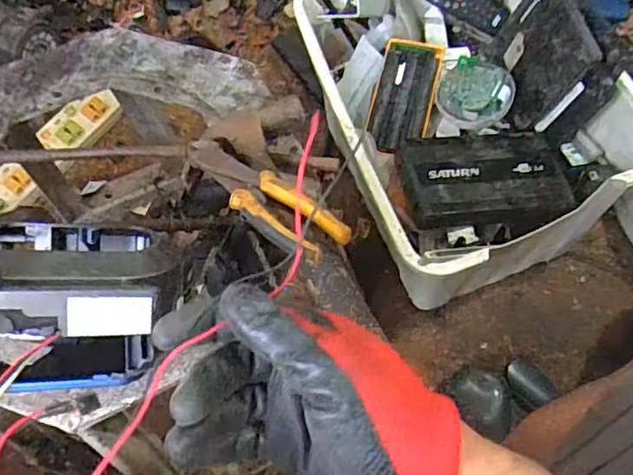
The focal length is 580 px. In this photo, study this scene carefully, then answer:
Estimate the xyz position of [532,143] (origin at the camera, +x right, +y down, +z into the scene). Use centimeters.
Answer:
(26.0, -11.4, 69.4)

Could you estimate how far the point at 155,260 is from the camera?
1.347 feet

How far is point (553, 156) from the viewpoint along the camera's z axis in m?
0.686

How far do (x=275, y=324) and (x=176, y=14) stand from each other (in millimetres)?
966

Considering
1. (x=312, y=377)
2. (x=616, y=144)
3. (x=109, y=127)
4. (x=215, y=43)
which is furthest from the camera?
(x=215, y=43)

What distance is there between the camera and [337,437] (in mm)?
252

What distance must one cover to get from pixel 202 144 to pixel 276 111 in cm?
8.0

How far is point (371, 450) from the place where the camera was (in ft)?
0.820

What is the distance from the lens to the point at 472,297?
0.845m

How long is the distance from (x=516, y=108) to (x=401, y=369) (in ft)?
1.762

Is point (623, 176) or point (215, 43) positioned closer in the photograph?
point (623, 176)

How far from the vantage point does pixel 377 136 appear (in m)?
0.714

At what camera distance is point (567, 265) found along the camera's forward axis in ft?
2.739

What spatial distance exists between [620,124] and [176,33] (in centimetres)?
77.3

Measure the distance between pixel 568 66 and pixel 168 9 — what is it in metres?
0.754

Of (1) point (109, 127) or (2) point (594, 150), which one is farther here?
(1) point (109, 127)

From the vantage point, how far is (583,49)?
622 millimetres

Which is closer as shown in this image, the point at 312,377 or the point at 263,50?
the point at 312,377

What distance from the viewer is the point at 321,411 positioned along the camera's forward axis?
0.254m

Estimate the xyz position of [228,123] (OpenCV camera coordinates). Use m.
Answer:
(-0.081, -0.105, 0.532)

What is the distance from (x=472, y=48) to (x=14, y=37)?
0.709 metres

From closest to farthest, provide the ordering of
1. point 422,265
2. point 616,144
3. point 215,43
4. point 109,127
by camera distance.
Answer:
point 422,265
point 616,144
point 109,127
point 215,43

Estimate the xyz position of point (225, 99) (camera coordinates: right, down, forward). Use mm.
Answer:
(-93, -142, 592)
